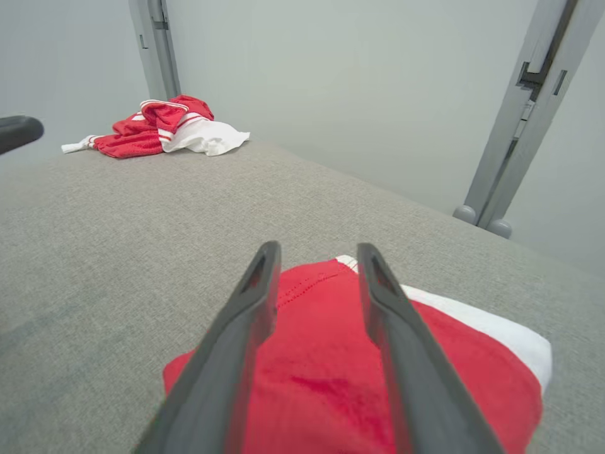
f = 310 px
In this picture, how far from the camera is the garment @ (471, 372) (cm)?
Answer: approximately 14.5 cm
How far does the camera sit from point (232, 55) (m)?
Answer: approximately 0.838 m
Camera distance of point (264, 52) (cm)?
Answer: approximately 76.4 cm
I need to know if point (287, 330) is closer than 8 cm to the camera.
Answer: no
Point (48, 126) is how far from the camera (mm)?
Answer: approximately 787 mm
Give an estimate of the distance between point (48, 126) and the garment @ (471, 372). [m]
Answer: approximately 1.027 m
